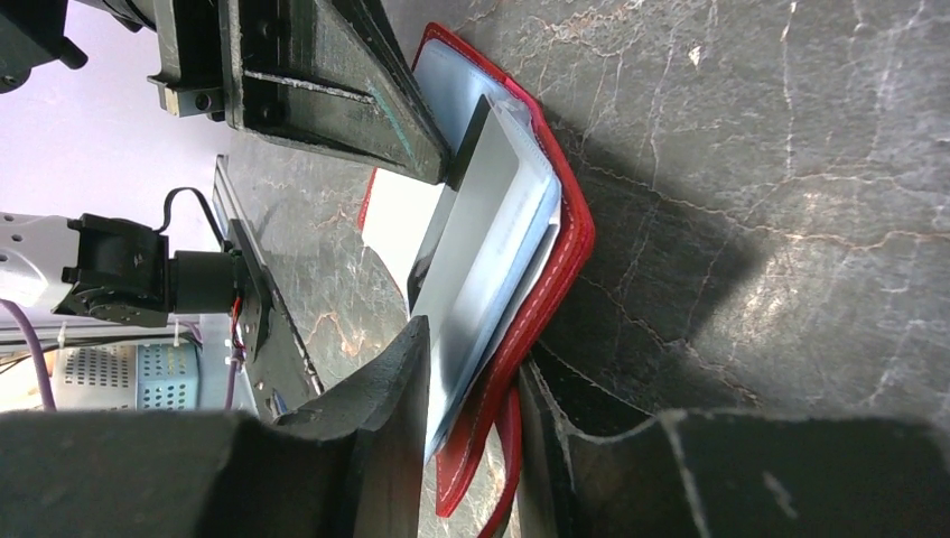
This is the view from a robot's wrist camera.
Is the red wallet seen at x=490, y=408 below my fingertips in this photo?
yes
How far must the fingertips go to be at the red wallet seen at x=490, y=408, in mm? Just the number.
32
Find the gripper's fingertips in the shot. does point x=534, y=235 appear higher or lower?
higher
